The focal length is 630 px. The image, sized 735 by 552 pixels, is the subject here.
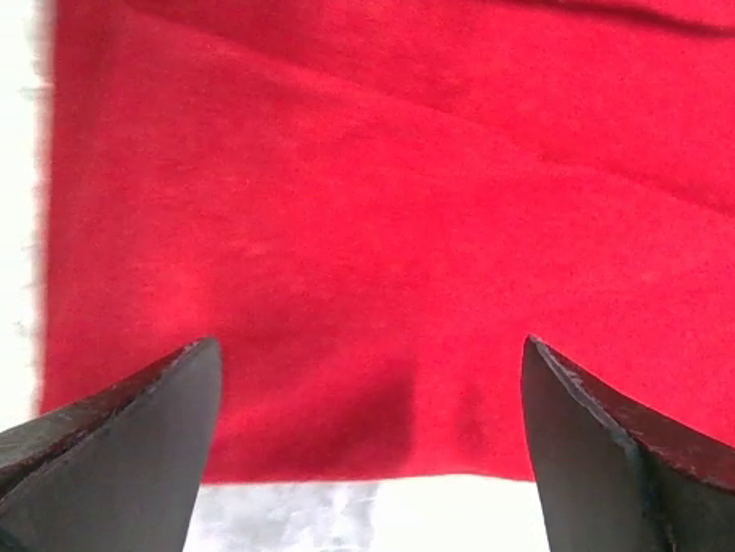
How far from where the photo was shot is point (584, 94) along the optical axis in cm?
18.6

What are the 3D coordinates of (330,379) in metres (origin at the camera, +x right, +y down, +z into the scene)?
(-0.011, 0.031, 0.191)

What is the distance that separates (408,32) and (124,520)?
0.440 feet

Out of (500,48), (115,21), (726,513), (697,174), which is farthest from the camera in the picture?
(697,174)

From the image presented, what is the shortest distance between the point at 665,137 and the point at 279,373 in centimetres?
14.2

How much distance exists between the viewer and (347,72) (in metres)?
0.167

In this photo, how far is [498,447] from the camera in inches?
8.37

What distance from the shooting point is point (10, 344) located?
169 millimetres

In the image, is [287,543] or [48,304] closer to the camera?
[48,304]

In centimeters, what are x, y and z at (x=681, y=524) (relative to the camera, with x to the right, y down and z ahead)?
(3.3, 2.6, 6.5)

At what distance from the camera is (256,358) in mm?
185

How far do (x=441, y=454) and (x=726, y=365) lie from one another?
0.114 meters

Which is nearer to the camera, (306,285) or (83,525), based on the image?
(83,525)

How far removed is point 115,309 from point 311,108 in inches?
2.98

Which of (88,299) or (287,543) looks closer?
(88,299)

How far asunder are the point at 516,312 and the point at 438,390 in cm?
3.5

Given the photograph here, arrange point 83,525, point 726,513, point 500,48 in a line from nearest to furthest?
point 726,513 < point 83,525 < point 500,48

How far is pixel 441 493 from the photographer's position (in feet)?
0.713

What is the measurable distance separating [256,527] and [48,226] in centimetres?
11.2

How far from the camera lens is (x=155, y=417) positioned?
11.1 cm

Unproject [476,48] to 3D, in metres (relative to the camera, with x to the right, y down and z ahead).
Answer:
(0.031, -0.064, 0.174)

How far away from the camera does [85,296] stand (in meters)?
0.169

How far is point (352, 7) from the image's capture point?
163 mm
